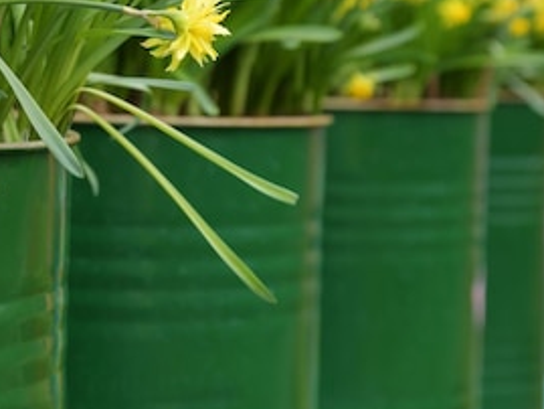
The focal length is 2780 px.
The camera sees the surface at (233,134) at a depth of 7.9ft.
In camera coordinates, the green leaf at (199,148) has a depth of 6.7ft.
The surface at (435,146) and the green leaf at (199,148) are 2.7ft apart.
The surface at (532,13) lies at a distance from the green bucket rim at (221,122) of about 3.6ft.
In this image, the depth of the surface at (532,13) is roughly 11.2ft.
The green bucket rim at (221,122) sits 7.9ft from the camera.
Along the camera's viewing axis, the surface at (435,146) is 9.3ft out.
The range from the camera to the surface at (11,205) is 6.6ft.
